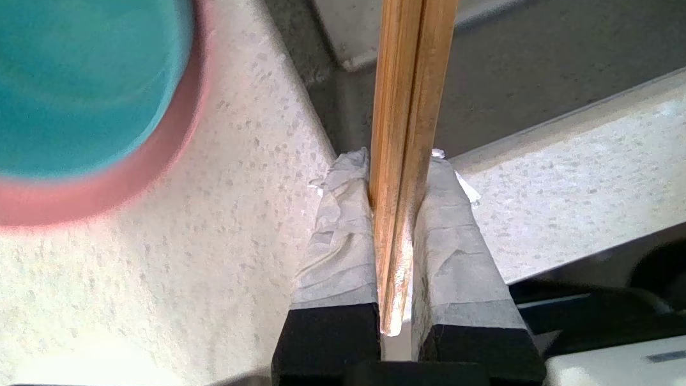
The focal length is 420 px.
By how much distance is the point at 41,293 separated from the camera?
24.8 cm

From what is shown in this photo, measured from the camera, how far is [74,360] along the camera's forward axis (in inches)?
10.99

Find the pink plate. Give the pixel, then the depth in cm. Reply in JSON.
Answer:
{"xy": [64, 198], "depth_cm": 20.2}

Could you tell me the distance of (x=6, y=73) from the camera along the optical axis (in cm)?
17.8

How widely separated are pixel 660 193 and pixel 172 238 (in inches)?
11.80

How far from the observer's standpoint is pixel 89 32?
0.586ft

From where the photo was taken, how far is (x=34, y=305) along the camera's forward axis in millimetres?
252

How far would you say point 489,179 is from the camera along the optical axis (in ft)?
0.789

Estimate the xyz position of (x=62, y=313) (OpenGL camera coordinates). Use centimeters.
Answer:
(-17.5, -7.5, -25.8)

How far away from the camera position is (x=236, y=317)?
10.79 inches

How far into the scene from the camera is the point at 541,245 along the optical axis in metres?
0.270

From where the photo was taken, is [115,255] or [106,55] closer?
[106,55]

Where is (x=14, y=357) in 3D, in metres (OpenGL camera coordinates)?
(-0.216, -0.108, -0.272)

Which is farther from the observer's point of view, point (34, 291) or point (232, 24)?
point (34, 291)

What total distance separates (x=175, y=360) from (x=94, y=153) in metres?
0.172

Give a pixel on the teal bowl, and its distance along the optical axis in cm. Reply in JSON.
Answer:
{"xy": [52, 57], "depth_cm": 18.0}

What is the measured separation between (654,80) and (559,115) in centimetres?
5.3

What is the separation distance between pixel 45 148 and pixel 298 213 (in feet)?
0.405

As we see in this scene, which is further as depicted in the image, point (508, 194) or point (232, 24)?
point (508, 194)
